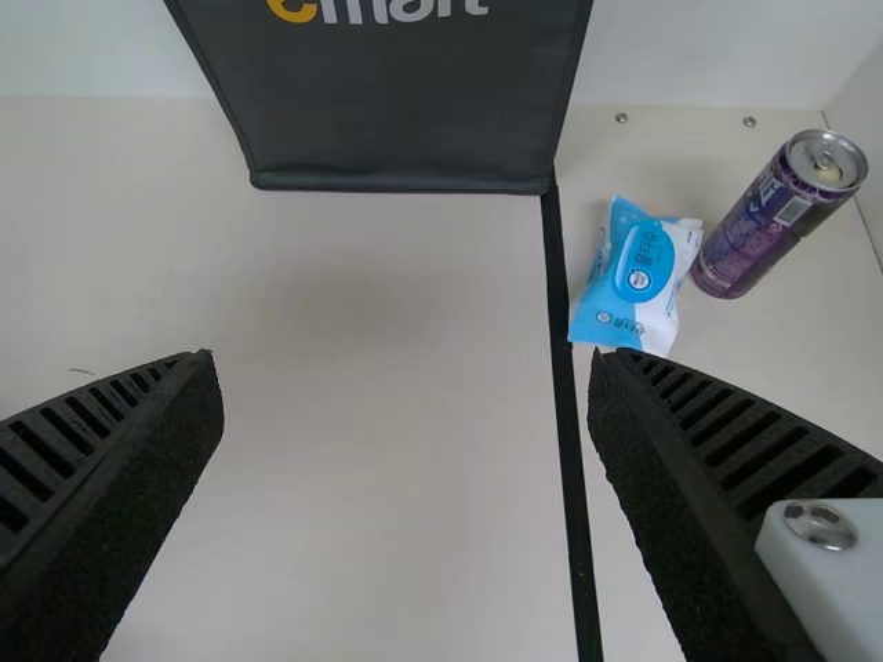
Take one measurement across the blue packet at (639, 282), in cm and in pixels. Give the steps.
Physical size ≈ 7.2 cm
Opposite edges: (592, 268), (677, 293)
Apparent size = √((677 - 592)² + (293 - 268)²) = 89 px
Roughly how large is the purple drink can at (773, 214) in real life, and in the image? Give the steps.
Physical size ≈ 15.7 cm
Opposite edges: (700, 288), (848, 140)
Apparent size = √((848 - 700)² + (288 - 140)²) = 209 px
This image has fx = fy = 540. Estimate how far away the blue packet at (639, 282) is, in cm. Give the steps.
Depth = focal length · physical size / apparent size = 540 · 7.2 / 89 = 43.7 cm
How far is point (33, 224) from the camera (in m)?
0.52
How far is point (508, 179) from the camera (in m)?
0.53
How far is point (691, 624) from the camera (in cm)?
7.1
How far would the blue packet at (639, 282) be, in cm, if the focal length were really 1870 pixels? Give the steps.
Depth = focal length · physical size / apparent size = 1870 · 7.2 / 89 = 151.3 cm
